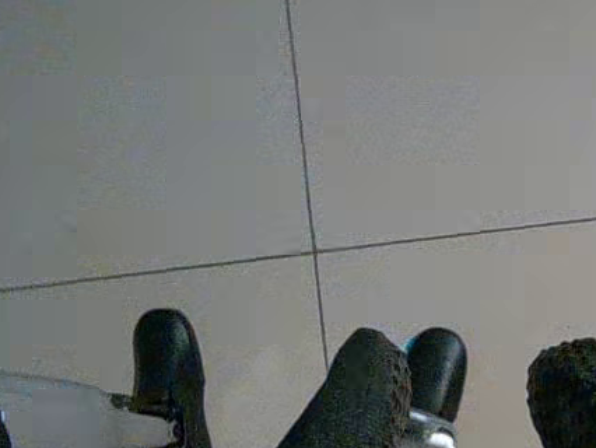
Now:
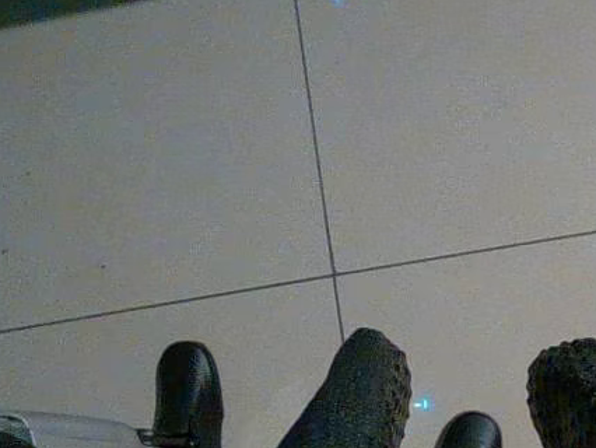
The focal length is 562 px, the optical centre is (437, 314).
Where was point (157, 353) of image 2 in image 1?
[133, 319]
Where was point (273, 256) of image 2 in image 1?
[254, 229]
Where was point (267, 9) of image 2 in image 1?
out of view
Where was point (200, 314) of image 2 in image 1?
[177, 285]
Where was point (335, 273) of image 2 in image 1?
[316, 250]
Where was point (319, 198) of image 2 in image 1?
[303, 170]
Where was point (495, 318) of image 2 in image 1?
[480, 303]
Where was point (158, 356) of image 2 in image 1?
[134, 322]
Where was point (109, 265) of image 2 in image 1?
[83, 230]
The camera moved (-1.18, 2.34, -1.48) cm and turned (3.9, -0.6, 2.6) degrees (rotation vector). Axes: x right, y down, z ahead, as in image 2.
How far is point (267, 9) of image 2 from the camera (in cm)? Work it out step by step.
Same point in image 1: out of view, so can't triangulate
Estimated depth ≈ 66.4 cm
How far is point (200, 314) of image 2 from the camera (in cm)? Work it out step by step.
Same point in image 1: (177, 285)
Lens distortion: small
With the camera's turn undone = (177, 285) rotated by (-3.9, 0.6, -2.6) degrees = (184, 335)
Shift in y = 335 - 314 = 21 px
Pixels from centre = 335 - 314 = 21 px
Depth = (focal length × move down - pixels from centre × move ahead) / shift = (562 × 2.34 - 21 × (-1.48)) / 21 = (1315.08 - (-31.08)) / 21 = 1346.16 / 21 = 64.1 cm
